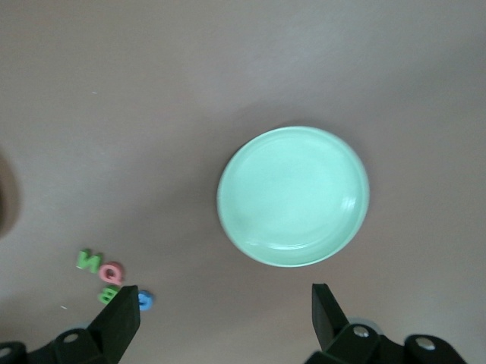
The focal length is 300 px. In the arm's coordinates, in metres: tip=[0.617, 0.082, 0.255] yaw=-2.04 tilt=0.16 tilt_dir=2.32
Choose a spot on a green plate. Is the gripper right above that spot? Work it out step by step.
Green plate: pixel (294, 189)
Going straight down, the gripper lands at: (244, 178)
Error right in the image ≈ 0.069 m
Error up in the image ≈ -0.018 m
Image right, in the arm's axes = (cos(yaw), sin(yaw)) = (cos(-2.04), sin(-2.04)) = (-0.452, -0.892)
Image up, in the arm's axes = (-sin(yaw), cos(yaw)) = (0.892, -0.452)
Move = error right * image right + error up * image up = 0.069 * (-0.452, -0.892) + (-0.018) * (0.892, -0.452) = (-0.047, -0.053) m
Target = tip + move = (0.617, 0.082) + (-0.047, -0.053) = (0.570, 0.029) m
Distance to move = sqrt((-0.047)^2 + (-0.053)^2) = 0.071 m
Lined up (within 0.02 m)? 0.071 >= 0.02, so no
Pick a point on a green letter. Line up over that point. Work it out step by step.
Green letter: pixel (86, 261)
Going straight down, the gripper lands at: (244, 178)
Error right in the image ≈ -0.246 m
Error up in the image ≈ -0.132 m
Image right, in the arm's axes = (cos(yaw), sin(yaw)) = (cos(-2.04), sin(-2.04)) = (-0.452, -0.892)
Image up, in the arm's axes = (-sin(yaw), cos(yaw)) = (0.892, -0.452)
Move = error right * image right + error up * image up = -0.246 * (-0.452, -0.892) + (-0.132) * (0.892, -0.452) = (-0.007, 0.279) m
Target = tip + move = (0.617, 0.082) + (-0.007, 0.279) = (0.610, 0.361) m
Distance to move = sqrt((-0.007)^2 + 0.279^2) = 0.279 m
Lined up to begin with (within 0.02 m)? 0.279 >= 0.02, so no
